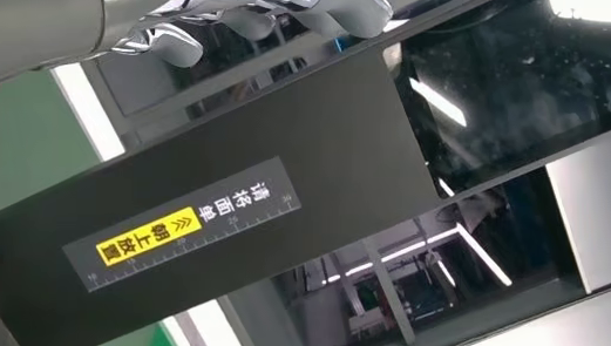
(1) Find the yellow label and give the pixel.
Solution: (146, 235)
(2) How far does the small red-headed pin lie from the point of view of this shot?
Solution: Not in this picture.
